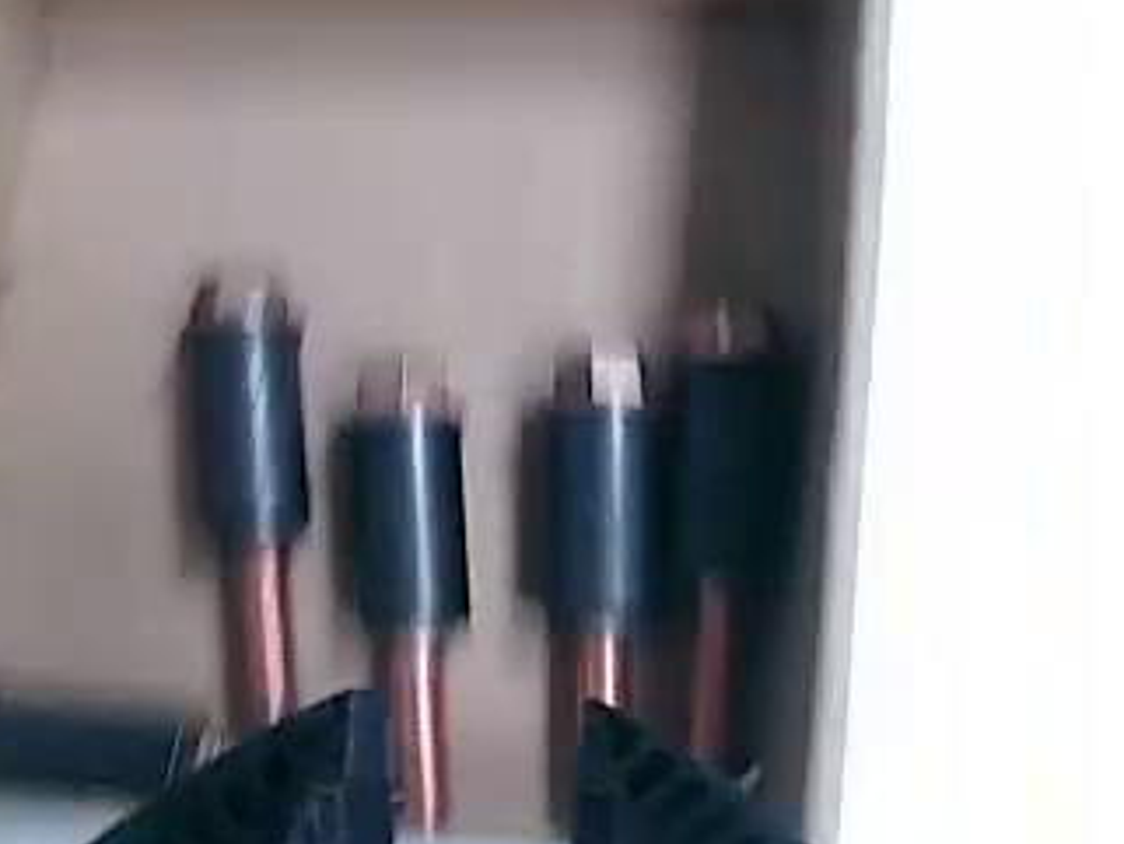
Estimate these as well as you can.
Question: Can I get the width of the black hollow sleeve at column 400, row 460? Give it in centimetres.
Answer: 1.9 cm

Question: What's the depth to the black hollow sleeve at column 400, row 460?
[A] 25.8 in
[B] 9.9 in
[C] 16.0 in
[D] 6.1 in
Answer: B

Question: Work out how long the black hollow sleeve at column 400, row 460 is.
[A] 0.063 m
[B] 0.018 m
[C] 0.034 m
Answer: C

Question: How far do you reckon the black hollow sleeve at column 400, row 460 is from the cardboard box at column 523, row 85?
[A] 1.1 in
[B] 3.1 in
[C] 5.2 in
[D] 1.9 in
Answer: B

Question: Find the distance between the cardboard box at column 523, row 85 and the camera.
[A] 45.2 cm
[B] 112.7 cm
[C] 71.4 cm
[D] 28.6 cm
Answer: D

